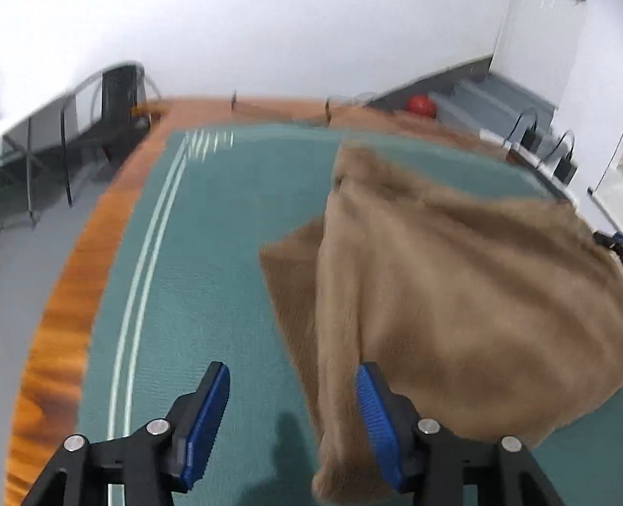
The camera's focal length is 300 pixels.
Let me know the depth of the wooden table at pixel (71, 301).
Approximately 185 mm.
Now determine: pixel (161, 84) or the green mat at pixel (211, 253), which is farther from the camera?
Pixel (161, 84), I'd say.
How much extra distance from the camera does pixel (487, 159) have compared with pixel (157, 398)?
Estimated 379 mm.
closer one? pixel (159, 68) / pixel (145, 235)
The closer one is pixel (145, 235).
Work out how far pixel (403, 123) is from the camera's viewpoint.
That's 561 mm.
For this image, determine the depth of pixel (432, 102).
Maybe 1794 mm.
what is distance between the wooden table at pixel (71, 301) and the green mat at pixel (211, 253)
Close to 132 mm.
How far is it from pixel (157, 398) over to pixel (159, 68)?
Looks like 1977 mm.
